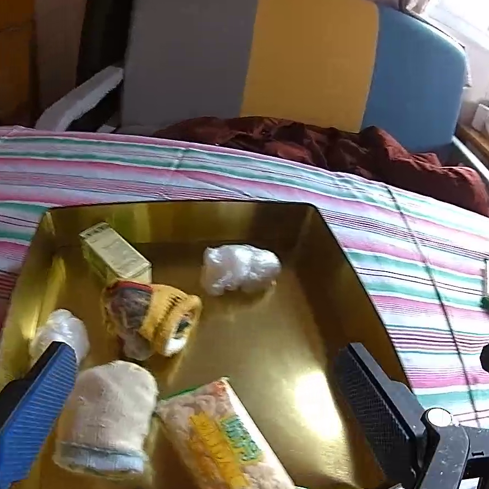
Considering only the image's vertical axis, the way the gold tray @ (322, 258) lies from the snack packet is up.
versus the cream cloth roll, the white wad in camera depth: farther
The snack packet, as compared with the cream cloth roll, is found further to the right in the image.
The side of the image the white wad must move toward to reach the gold tray @ (322, 258) is the right.
With the small green box @ (114, 254) as reference, camera depth of the snack packet: closer.
Left/right direction to push the small green box @ (114, 254) to the white wad: right.
depth from camera, the cream cloth roll vs the gold tray @ (322, 258): closer
